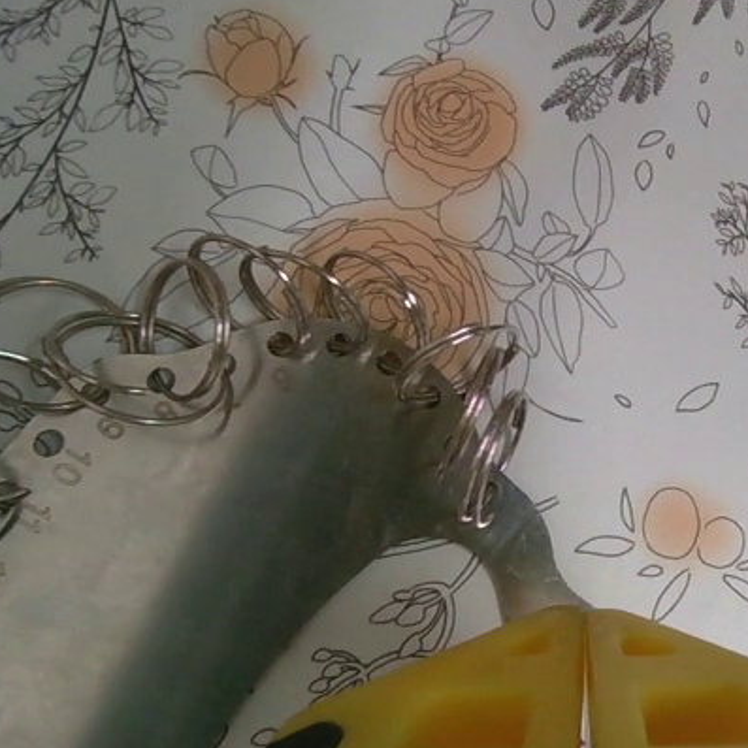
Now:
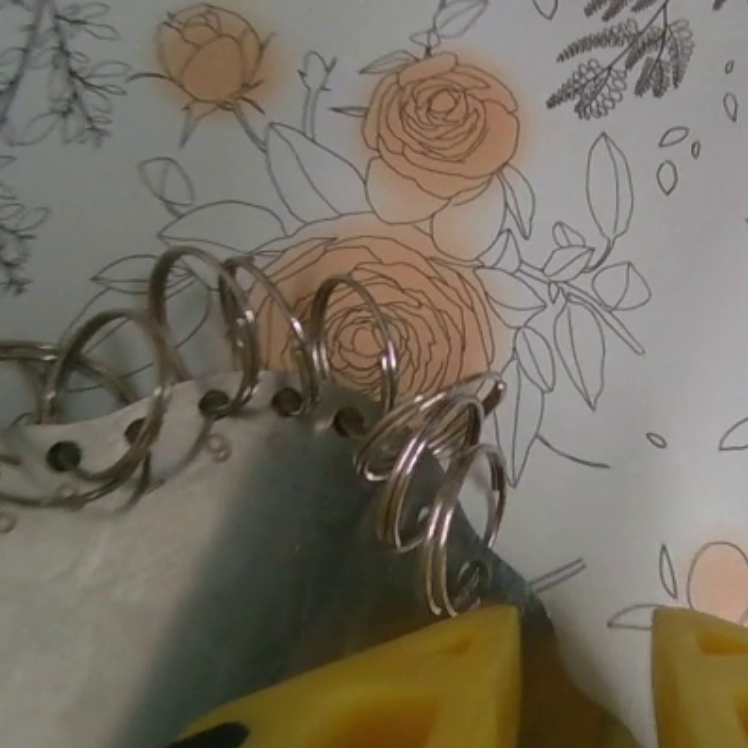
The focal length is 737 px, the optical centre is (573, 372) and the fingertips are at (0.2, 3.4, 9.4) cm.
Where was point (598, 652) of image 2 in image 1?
[566, 572]
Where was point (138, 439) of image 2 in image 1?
[219, 369]
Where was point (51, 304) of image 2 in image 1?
[119, 268]
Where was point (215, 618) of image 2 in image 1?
[282, 513]
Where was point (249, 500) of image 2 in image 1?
[308, 422]
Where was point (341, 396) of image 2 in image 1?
[385, 342]
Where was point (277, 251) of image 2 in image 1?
[308, 229]
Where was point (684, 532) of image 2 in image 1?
[643, 478]
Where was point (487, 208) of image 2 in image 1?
[486, 197]
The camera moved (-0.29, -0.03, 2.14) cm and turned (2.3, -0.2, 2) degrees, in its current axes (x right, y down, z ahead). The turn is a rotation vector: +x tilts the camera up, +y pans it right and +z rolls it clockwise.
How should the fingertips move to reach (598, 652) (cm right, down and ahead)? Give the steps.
Match in image 1: (566, 572)
Lens distortion: small
With the camera's turn undone = (566, 572) rotated by (-2.3, 0.2, -2) degrees = (576, 604)
Disparity in y = 604 - 652 = -48 px
Pixels from centre = 604 - 372 = 232 px
Depth = (focal length * move down - pixels from centre * move ahead) / disparity = (737 * (-0.03) - 232 * 2.14) / (-48) = (-22.11 - 496.48) / (-48) = -518.59 / (-48) = 10.8 cm
Right of the camera = (x - centre x) * depth / focal length = (598 - 573) * 10.8 / 737 = 0.4 cm
Down from the camera = (y - centre y) * depth / focal length = (652 - 372) * 10.8 / 737 = 4.1 cm
Offset = (right, down, depth) - fingertips = (0.4, 4.1, 10.8) - (0.2, 3.4, 9.4) = (0.2, 0.7, 1.4) cm
Is that point where the fingertips would close? maybe
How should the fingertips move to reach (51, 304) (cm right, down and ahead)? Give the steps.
Match in image 1: (119, 268)
Lens distortion: small
With the camera's turn undone = (119, 268) rotated by (-2.3, 0.2, -2) degrees = (122, 314)
Disparity in x = 122 - 51 = 71 px
Pixels from centre = 122 - 573 = -451 px
Depth = (focal length * move right - pixels from centre * move ahead) / disparity = (737 * (-0.29) - (-451) * 2.14) / 71 = (-213.73 - (-965.14)) / 71 = 751.41 / 71 = 10.6 cm
Right of the camera = (x - centre x) * depth / focal length = (51 - 573) * 10.6 / 737 = -7.5 cm
Down from the camera = (y - centre y) * depth / focal length = (304 - 372) * 10.6 / 737 = -1.0 cm
Offset = (right, down, depth) - fingertips = (-7.5, -1.0, 10.6) - (0.2, 3.4, 9.4) = (-7.7, -4.4, 1.2) cm
Is that point where the fingertips would close? no
